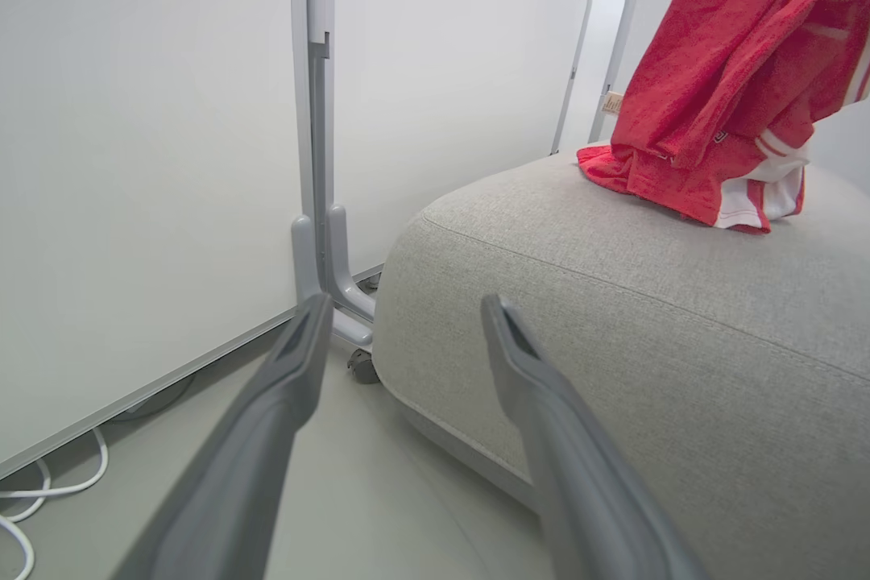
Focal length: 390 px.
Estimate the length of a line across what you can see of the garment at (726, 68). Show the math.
Physical size: about 15.3 cm
Edges: (660, 27), (812, 122)
Size in the image = sqrt((812 - 660)^2 + (122 - 27)^2) = 179 px
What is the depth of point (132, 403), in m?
0.504
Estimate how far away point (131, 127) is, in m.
0.401
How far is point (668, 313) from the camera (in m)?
0.287
